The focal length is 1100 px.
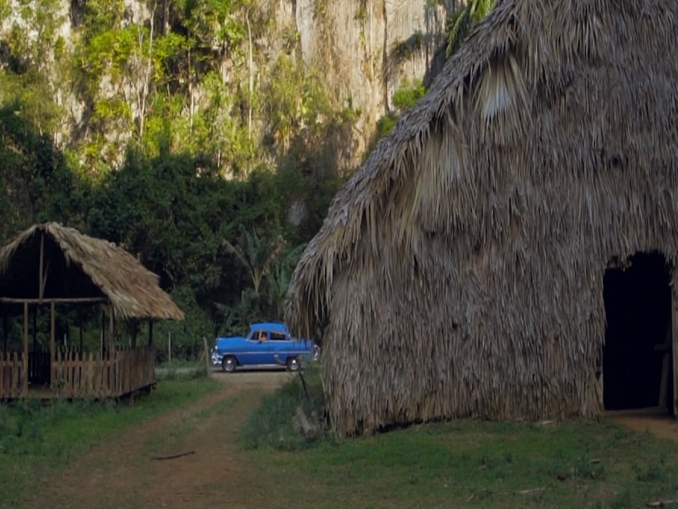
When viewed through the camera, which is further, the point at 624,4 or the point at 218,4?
the point at 218,4

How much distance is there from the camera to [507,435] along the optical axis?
47.2 ft

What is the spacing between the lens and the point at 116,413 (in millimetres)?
19419

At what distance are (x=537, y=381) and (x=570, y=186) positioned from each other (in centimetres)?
275

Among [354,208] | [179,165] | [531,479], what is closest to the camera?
[531,479]

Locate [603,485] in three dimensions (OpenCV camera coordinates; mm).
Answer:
(2704, 2363, 11207)

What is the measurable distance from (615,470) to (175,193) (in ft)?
93.4

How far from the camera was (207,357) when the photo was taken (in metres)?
31.4

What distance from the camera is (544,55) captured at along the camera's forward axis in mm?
15352

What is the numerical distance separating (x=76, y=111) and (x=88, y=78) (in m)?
1.76

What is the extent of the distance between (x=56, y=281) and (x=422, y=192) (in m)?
10.7

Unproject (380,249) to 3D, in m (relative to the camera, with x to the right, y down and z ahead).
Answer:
(0.57, -0.06, 14.96)

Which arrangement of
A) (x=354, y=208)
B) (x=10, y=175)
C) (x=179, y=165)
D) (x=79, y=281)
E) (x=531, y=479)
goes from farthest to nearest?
(x=179, y=165) > (x=10, y=175) > (x=79, y=281) > (x=354, y=208) > (x=531, y=479)

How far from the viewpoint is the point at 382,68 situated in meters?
47.2

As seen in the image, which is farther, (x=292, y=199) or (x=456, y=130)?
(x=292, y=199)

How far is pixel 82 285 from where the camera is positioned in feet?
75.4

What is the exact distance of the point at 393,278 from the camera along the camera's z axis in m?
15.0

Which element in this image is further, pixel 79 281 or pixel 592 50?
pixel 79 281

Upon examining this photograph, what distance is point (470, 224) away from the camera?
15.2 metres

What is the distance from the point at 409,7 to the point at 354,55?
3.17 meters

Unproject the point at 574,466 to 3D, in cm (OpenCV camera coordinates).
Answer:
(258, 232, 1202)

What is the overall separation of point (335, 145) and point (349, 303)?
100 ft

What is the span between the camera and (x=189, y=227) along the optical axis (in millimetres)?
39184
